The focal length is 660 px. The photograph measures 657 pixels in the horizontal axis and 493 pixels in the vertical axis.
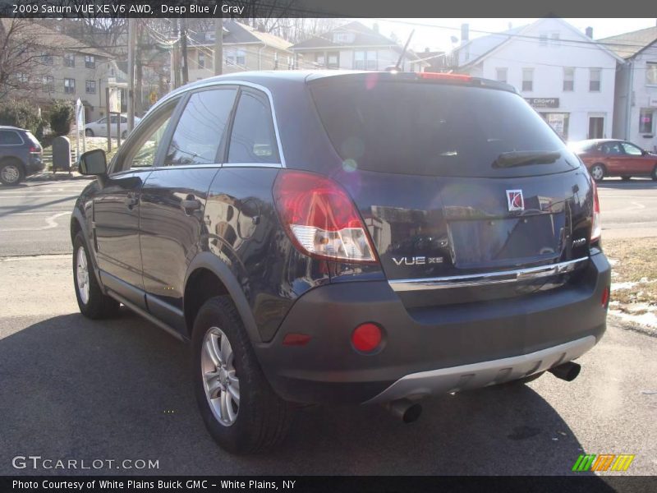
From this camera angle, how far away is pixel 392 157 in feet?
9.46

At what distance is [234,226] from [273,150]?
0.40 m

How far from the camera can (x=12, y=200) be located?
1647 centimetres

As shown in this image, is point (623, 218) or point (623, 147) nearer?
point (623, 218)

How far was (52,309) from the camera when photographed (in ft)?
19.9

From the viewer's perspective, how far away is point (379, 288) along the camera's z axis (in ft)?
8.77

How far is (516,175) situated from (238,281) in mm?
1379

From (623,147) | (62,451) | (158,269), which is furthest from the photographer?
(623,147)

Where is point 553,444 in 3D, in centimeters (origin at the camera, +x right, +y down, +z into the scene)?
(115, 101, 335)

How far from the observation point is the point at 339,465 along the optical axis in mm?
3143

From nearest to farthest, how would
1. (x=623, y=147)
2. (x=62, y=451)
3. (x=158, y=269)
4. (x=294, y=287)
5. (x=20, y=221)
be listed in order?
1. (x=294, y=287)
2. (x=62, y=451)
3. (x=158, y=269)
4. (x=20, y=221)
5. (x=623, y=147)

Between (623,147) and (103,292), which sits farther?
(623,147)

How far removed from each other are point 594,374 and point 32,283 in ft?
18.8

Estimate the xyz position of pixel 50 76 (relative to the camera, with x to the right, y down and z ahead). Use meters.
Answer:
(-18.57, -11.33, 43.78)

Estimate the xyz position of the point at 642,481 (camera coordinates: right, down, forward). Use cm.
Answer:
(143, 107, 298)

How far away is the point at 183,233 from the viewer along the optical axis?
3561 mm

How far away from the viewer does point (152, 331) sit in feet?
17.5

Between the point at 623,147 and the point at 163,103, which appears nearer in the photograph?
the point at 163,103

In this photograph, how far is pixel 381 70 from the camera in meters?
3.53

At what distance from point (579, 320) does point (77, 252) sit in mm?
4361

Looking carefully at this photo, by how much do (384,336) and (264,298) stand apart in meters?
0.55

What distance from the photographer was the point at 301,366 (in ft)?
8.94

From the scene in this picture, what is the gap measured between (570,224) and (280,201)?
1446 mm
